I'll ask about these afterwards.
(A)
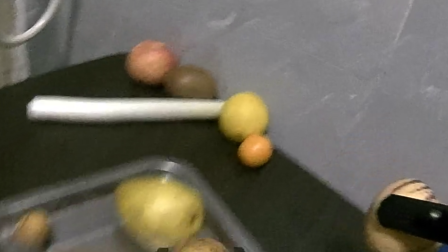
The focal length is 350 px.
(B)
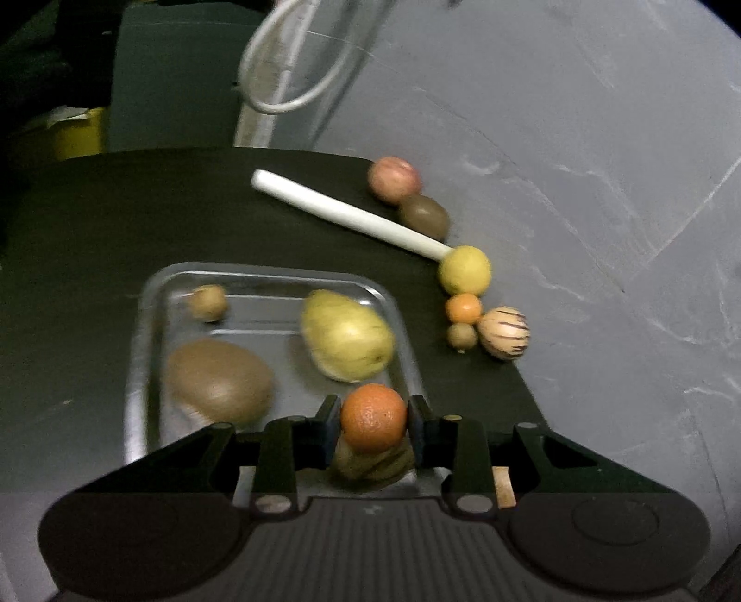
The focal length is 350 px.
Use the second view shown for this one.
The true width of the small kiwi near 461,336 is 0.027 m.
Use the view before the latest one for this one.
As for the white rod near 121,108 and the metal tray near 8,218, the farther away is the white rod.
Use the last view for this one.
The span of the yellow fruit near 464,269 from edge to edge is 0.056 m.
